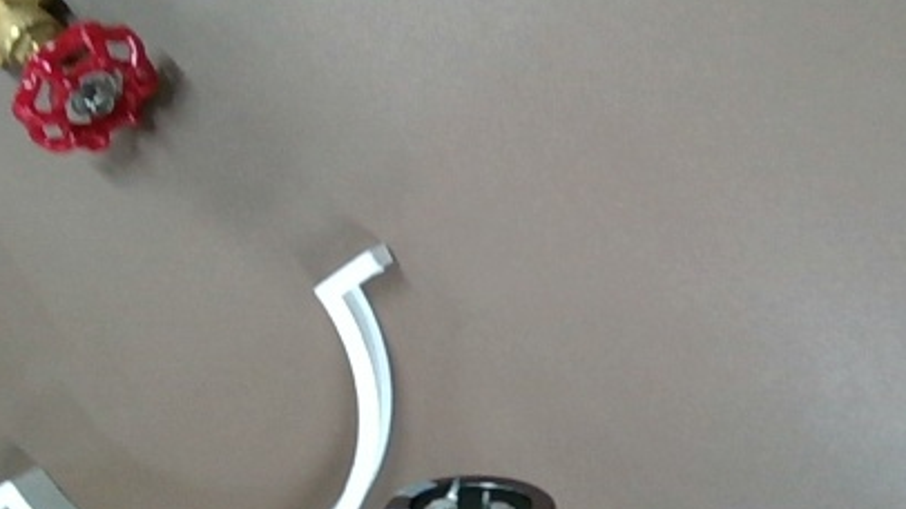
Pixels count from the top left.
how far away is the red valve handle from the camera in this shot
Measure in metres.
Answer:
0.297
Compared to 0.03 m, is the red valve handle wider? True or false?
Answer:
true
